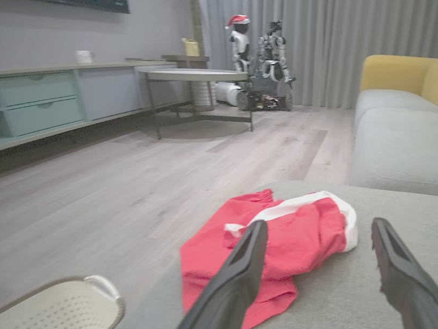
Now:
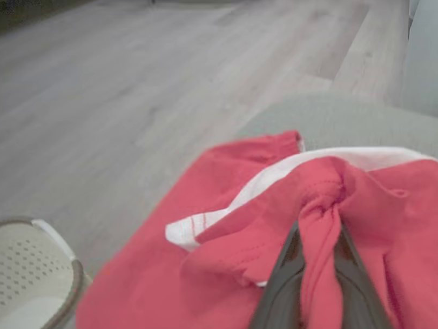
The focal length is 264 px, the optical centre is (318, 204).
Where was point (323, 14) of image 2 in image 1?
[292, 140]
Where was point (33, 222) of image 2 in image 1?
[87, 278]
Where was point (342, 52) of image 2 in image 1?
[308, 164]
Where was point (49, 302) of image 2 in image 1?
out of view
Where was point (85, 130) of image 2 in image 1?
[106, 229]
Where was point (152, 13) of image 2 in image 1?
[159, 147]
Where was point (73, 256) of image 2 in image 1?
[118, 296]
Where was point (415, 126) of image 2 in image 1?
[333, 187]
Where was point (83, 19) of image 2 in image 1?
[102, 152]
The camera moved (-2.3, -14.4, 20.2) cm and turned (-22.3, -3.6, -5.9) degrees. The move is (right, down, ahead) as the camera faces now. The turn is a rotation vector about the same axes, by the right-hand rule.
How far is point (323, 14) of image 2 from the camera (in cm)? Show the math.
Match in image 1: (292, 140)
Lens distortion: small
Corrected for the turn = (292, 140) rotated by (22.3, 3.6, 5.9) degrees = (319, 11)
Shift in x = 319 - 323 = -4 px, too small to triangulate
Depth by eye ≈ 157.7 cm
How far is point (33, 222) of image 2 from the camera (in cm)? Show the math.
Match in image 1: (87, 278)
Lens distortion: too large to triangulate
Depth by eye ≈ 38.8 cm
